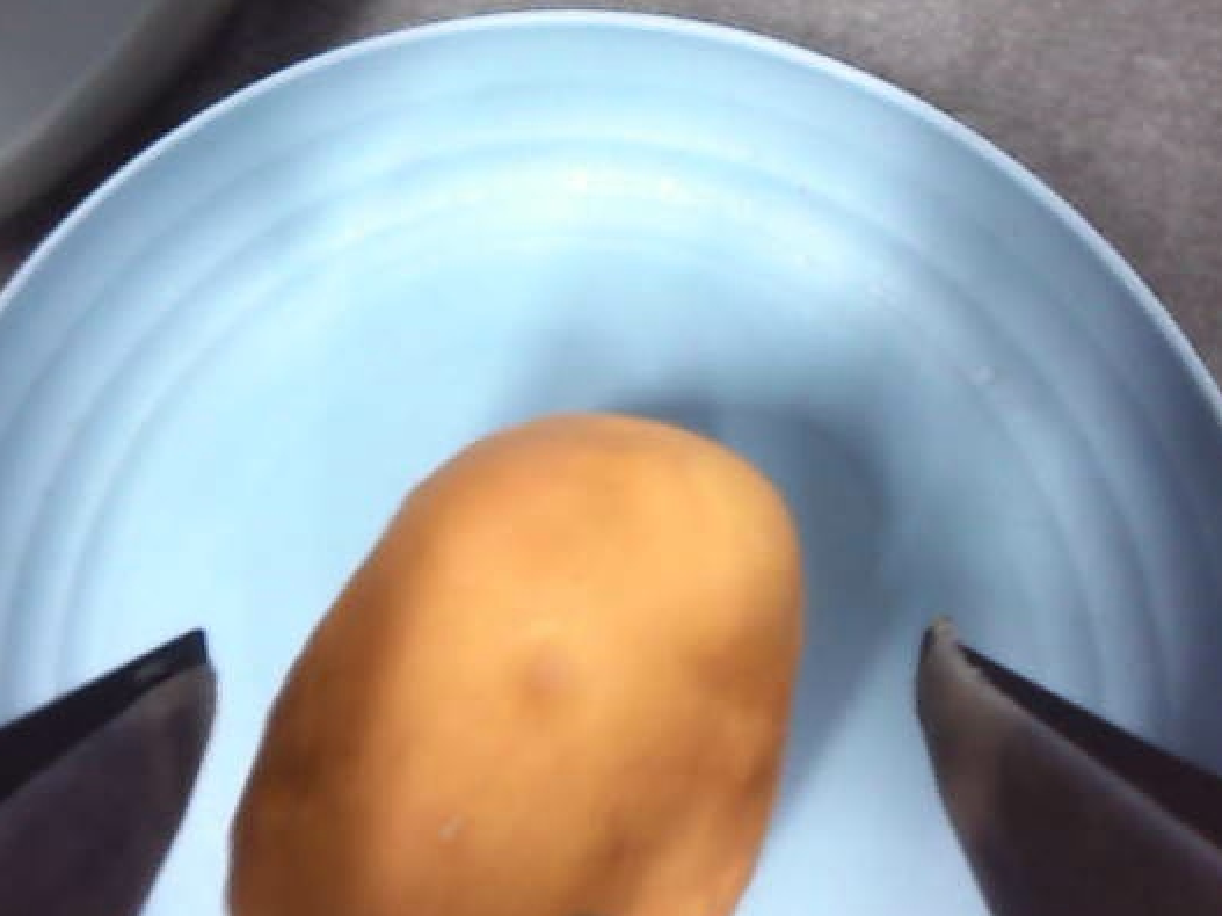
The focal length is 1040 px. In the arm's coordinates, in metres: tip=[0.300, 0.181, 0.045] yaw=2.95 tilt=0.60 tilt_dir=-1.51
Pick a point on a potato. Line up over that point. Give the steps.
Potato: at (527, 731)
Going straight down, the gripper lands at: (567, 657)
Gap right in the image ≈ 0.000 m
Gap up in the image ≈ -0.008 m
Image right, in the arm's axes = (cos(yaw), sin(yaw)) = (cos(2.95), sin(2.95)) = (-0.982, 0.190)
Image up, in the arm's axes = (-sin(yaw), cos(yaw)) = (-0.190, -0.982)
Move = gap right × image right + gap up × image up = 0.000 × (-0.982, 0.190) + (-0.008) × (-0.190, -0.982) = (0.002, 0.008) m
Goal = tip + move = (0.300, 0.181) + (0.002, 0.008) = (0.302, 0.189) m
Distance to move = √(0.002² + 0.008²) = 0.008 m
Lined up before the move (within 0.02 m)? 0.008 < 0.02, so yes
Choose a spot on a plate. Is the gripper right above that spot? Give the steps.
Plate: at (448, 233)
Going straight down, the gripper lands at: (567, 657)
Gap right in the image ≈ -0.025 m
Gap up in the image ≈ 0.069 m
Image right, in the arm's axes = (cos(yaw), sin(yaw)) = (cos(2.95), sin(2.95)) = (-0.982, 0.190)
Image up, in the arm's axes = (-sin(yaw), cos(yaw)) = (-0.190, -0.982)
Move = gap right × image right + gap up × image up = -0.025 × (-0.982, 0.190) + 0.069 × (-0.190, -0.982) = (0.011, -0.073) m
Goal = tip + move = (0.300, 0.181) + (0.011, -0.073) = (0.311, 0.108) m
Distance to move = √(0.011² + (-0.073)²) = 0.074 m
Lined up (within 0.02 m)? 0.074 ≥ 0.02, so no
